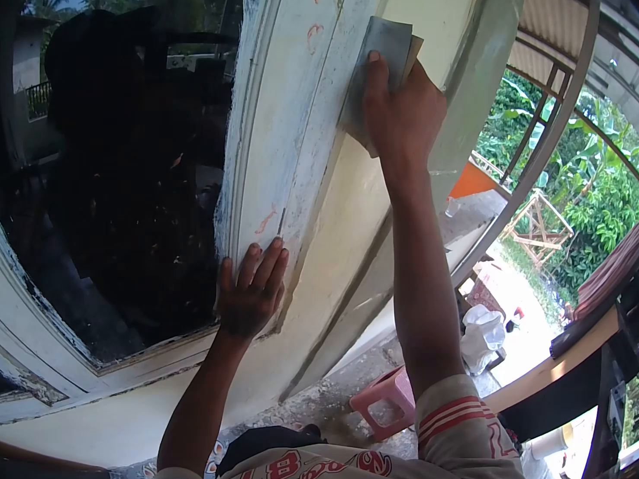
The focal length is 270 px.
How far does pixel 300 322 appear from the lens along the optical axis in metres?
0.61

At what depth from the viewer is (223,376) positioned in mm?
353

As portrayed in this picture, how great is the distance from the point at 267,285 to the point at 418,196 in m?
0.23

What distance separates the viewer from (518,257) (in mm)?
4523

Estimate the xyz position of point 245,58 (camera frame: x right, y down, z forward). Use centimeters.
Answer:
(-6.0, -15.5, 18.3)

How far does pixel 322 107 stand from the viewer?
0.850 ft

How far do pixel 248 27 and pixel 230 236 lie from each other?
23.7cm

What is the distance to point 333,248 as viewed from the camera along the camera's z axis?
1.547 feet

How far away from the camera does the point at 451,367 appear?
0.27 metres

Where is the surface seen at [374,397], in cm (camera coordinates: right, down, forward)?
(34.3, 93.8, 136.7)

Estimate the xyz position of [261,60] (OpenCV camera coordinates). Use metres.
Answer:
(-0.047, -0.152, 0.185)

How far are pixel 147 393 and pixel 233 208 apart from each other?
0.44 metres

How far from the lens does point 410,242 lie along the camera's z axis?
0.27 m

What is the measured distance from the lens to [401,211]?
26.0 centimetres

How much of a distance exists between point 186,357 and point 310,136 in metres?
0.43

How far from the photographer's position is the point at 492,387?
68.58 inches

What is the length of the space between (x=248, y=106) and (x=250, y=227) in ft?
0.49
